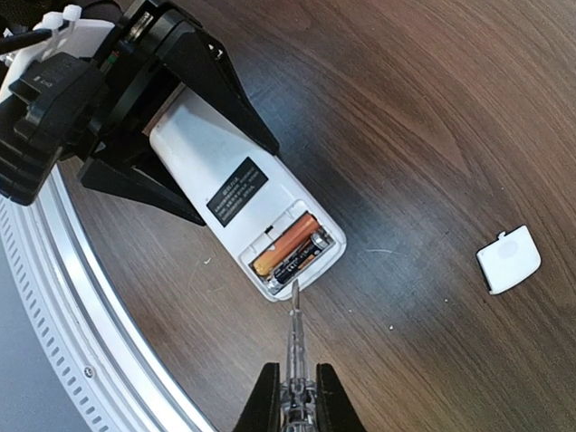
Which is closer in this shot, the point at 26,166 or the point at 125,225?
the point at 26,166

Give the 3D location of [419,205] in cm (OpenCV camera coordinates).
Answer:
(9.1, -0.7, 19.9)

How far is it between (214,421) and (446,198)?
239 millimetres

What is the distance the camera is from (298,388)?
7.5 centimetres

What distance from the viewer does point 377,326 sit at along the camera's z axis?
0.191 metres

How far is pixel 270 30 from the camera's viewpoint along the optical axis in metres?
0.238

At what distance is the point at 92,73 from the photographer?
8.1cm

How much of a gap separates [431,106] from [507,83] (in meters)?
0.085

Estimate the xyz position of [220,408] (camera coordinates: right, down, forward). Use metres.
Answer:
(-0.051, 0.145, 0.197)

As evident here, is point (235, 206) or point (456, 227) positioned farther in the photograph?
point (456, 227)

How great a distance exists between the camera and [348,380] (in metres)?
0.188

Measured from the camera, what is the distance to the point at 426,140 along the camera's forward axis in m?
0.204

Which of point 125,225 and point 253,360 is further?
point 125,225

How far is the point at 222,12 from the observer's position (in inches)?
9.88

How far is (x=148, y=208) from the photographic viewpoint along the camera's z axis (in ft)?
0.751

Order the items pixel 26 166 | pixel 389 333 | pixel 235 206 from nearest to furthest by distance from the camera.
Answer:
pixel 26 166 → pixel 235 206 → pixel 389 333

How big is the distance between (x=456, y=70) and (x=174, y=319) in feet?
0.983

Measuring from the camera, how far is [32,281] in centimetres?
23.8

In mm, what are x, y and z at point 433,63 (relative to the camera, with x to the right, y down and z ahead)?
(119, -125, 212)

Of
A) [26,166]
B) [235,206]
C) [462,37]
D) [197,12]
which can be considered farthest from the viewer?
[197,12]

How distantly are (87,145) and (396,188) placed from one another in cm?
19.3

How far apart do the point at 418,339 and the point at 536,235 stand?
122 mm

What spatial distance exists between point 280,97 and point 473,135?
0.152 metres
